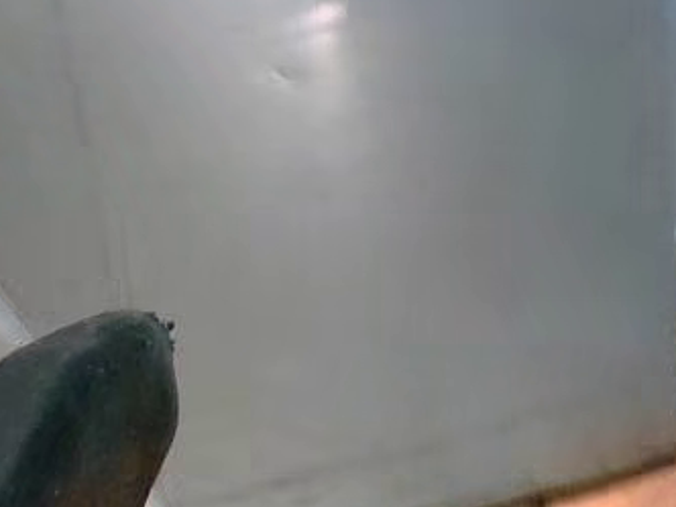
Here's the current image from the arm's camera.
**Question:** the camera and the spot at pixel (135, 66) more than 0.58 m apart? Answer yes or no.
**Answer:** no

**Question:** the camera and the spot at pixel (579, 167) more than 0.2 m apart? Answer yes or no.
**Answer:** yes

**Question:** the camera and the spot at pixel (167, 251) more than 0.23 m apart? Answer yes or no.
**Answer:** yes

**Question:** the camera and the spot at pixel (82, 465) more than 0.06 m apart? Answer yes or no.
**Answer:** yes

